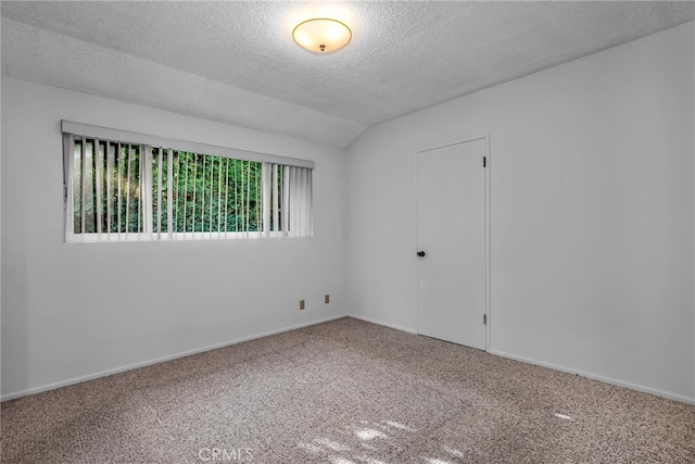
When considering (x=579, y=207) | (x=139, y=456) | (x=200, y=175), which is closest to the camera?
(x=139, y=456)

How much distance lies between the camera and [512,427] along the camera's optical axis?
2.08 meters

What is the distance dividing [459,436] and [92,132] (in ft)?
11.1

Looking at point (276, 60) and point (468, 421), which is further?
point (276, 60)

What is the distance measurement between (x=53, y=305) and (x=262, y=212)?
1988 mm

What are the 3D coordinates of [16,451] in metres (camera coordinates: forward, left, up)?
(1.90, 1.75, -1.16)

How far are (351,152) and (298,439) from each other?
3.50 meters

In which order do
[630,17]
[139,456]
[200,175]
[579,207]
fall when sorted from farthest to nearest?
[200,175] > [579,207] > [630,17] > [139,456]

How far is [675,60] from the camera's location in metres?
2.37

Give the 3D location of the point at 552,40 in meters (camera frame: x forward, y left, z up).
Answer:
(2.52, -1.44, 1.35)

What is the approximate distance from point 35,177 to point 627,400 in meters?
4.44

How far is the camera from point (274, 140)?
4047 millimetres

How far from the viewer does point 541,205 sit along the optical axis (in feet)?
9.84

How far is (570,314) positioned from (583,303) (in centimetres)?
13

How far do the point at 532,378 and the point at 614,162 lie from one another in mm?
1727

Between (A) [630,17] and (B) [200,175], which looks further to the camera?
(B) [200,175]

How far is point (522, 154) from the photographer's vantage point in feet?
10.2

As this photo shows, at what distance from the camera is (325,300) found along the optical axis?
14.9 feet

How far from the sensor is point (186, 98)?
317 centimetres

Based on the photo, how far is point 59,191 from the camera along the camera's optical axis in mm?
2730

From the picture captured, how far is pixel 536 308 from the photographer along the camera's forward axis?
304 cm

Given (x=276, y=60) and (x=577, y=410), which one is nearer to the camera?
(x=577, y=410)

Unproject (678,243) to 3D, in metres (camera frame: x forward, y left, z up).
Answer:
(2.37, -2.19, -0.08)
